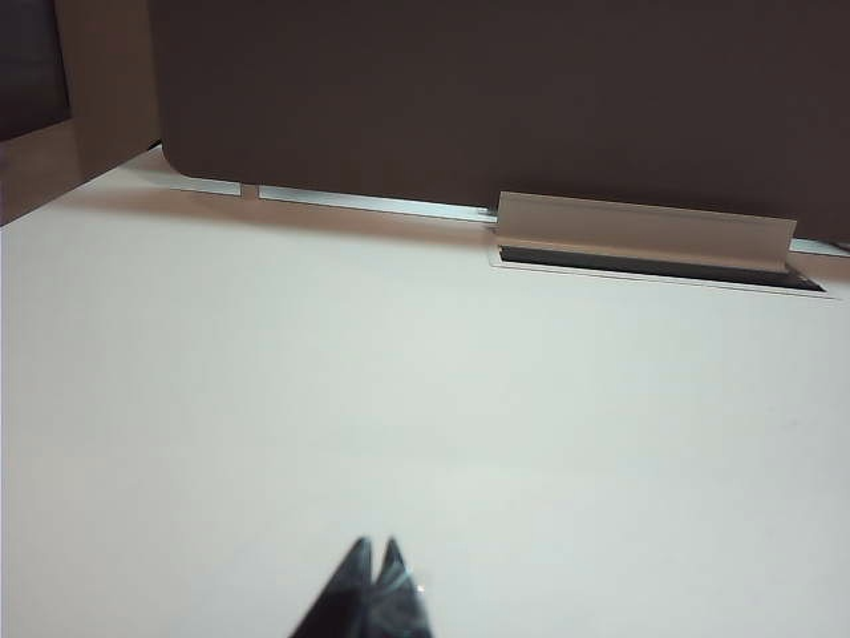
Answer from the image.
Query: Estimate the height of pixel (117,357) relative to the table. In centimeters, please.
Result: Roughly 0.0 cm.
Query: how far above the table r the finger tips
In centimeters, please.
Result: Roughly 16.5 cm.
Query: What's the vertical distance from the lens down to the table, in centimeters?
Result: Roughly 24.2 cm.
